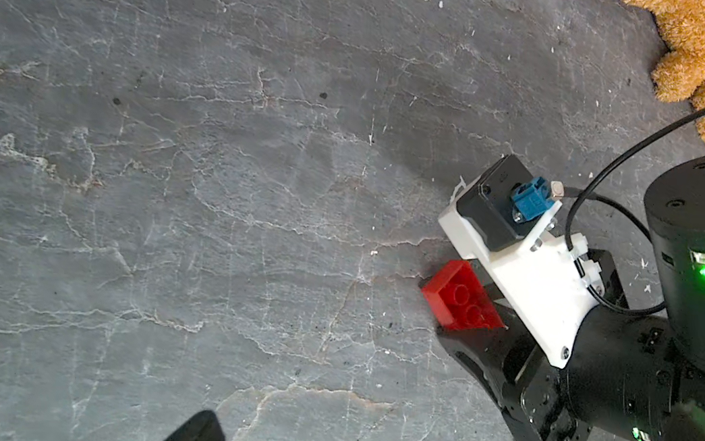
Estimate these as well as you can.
I want to know how far the spot at pixel (581, 383) is from the camera. A rough figure will do.
Roughly 206 millimeters
I want to know how far the spot at pixel (314, 94) is from the camera. A rough figure will do.
Roughly 280 millimeters
I want to know how far the spot at pixel (413, 53) is from the camera. A rough figure will do.
Roughly 309 millimeters
